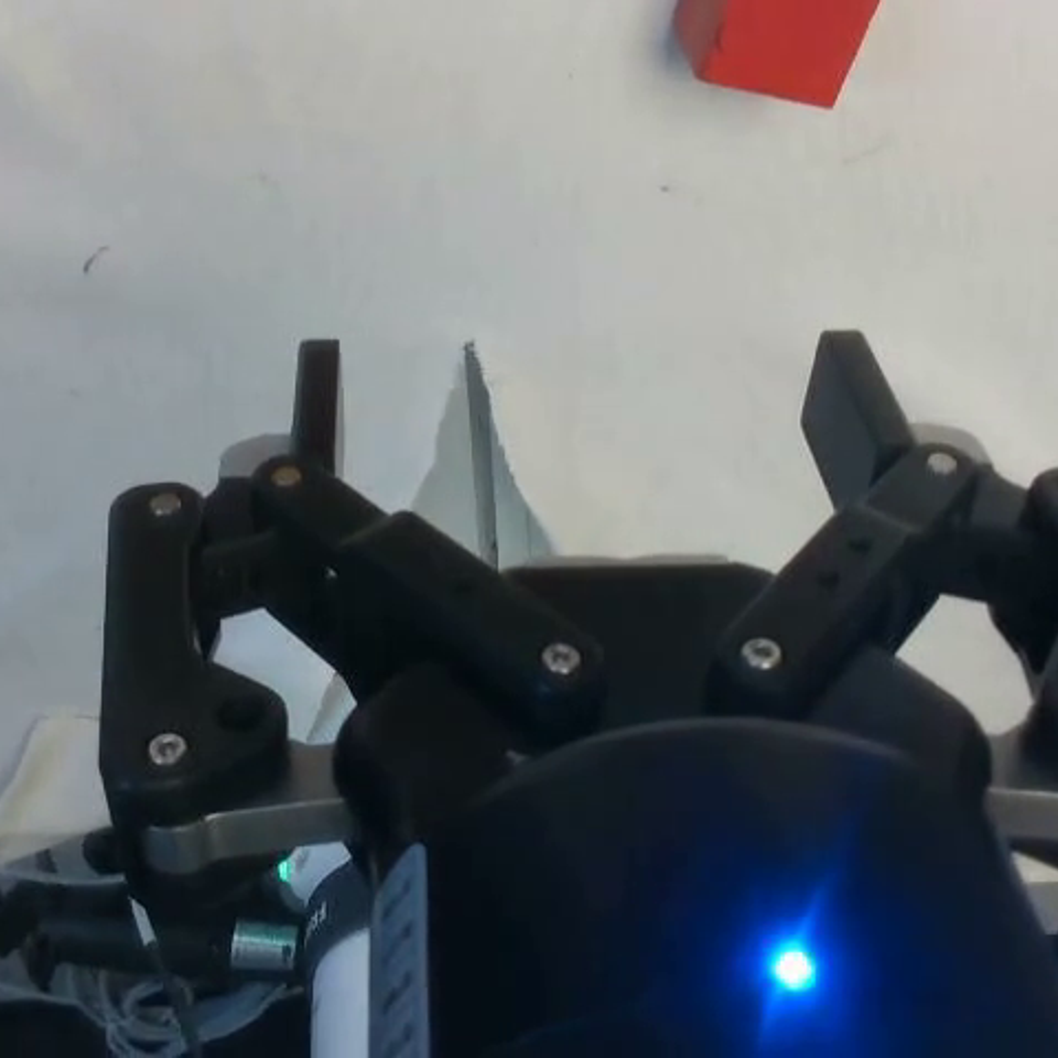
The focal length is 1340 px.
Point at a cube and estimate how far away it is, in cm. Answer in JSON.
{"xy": [779, 40], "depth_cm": 43.0}
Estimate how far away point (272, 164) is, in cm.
51.1
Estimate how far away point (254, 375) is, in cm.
57.6
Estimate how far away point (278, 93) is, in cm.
49.2
